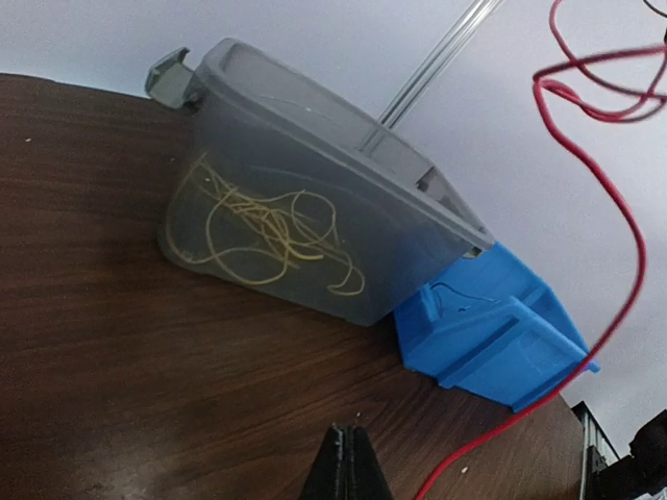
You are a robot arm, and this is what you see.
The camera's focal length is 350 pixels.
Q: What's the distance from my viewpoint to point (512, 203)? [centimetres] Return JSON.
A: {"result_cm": 60.6}
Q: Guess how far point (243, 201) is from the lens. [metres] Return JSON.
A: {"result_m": 0.196}
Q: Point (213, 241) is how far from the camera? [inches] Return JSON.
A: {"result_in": 8.4}
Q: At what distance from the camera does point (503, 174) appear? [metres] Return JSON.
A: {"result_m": 0.611}
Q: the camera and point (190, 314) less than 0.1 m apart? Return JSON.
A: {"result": false}
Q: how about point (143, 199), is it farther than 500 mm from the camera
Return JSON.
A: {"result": false}
